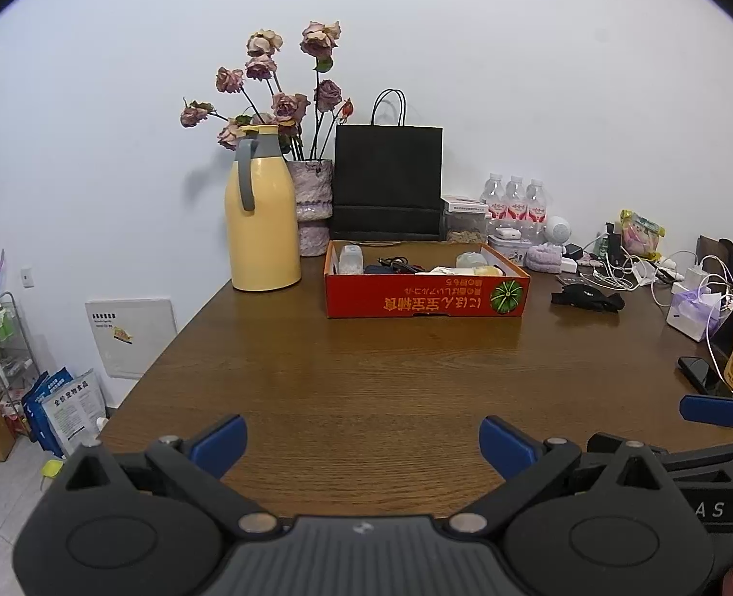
Operator: does the camera sit more than 70 cm from the point at x=583, y=365
Answer yes or no.
Robot: no
Operator: Is the point at x=365, y=252 at a shallower depth than the desk seen at x=364, y=386? Answer yes or no.
Robot: no
Operator: Camera distance of the point at x=307, y=501?
Robot: 24.2 cm
Operator: If I'm looking through this camera, how far away is the point at x=578, y=250?
Robot: 90.2 cm
Operator: How far away does the point at x=119, y=413 sit from the point where this was shot?
Robot: 32.0 cm
Operator: depth of the point at x=256, y=428
Robot: 31.8 cm
Operator: What's the camera depth reading for the point at x=315, y=260?
Robot: 83.8 cm
